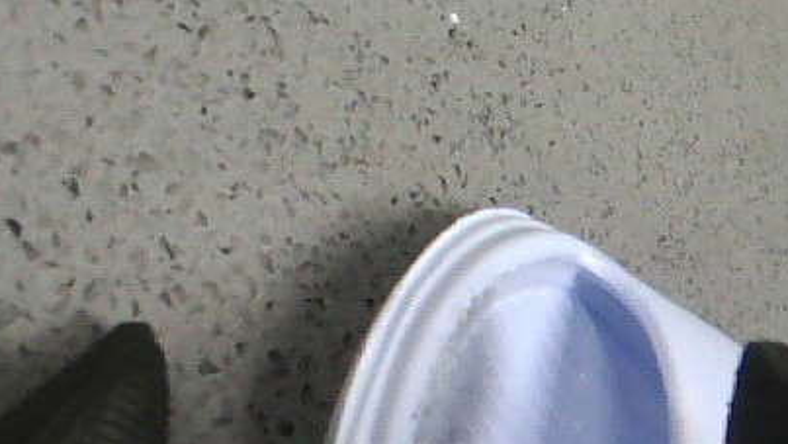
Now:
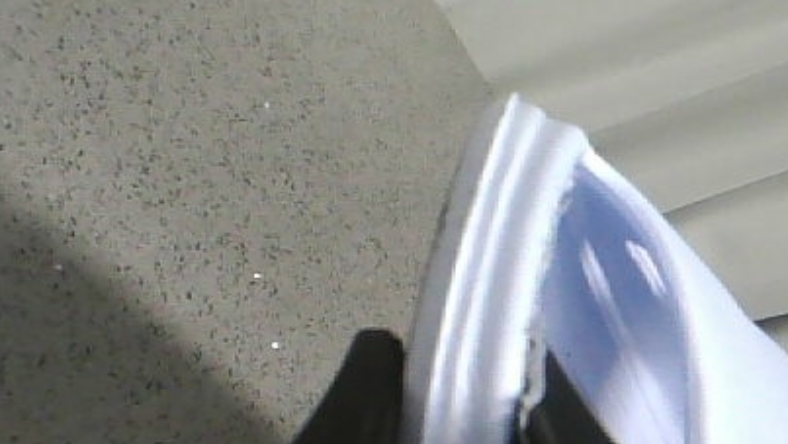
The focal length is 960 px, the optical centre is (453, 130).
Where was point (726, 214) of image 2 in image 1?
out of view
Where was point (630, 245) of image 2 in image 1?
moved
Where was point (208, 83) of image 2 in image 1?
[779, 70]
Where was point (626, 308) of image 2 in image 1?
moved
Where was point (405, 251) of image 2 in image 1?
out of view
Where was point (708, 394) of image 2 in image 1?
moved
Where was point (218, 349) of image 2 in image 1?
out of view
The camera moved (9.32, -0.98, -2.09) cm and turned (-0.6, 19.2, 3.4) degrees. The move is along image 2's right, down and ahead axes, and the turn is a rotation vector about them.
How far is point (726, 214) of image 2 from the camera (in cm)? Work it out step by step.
In image 1: out of view, so can't triangulate
Depth by eye ≈ 86.6 cm
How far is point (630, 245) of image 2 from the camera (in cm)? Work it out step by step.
In image 1: it moved, so can't triangulate
Depth by eye ≈ 15.8 cm
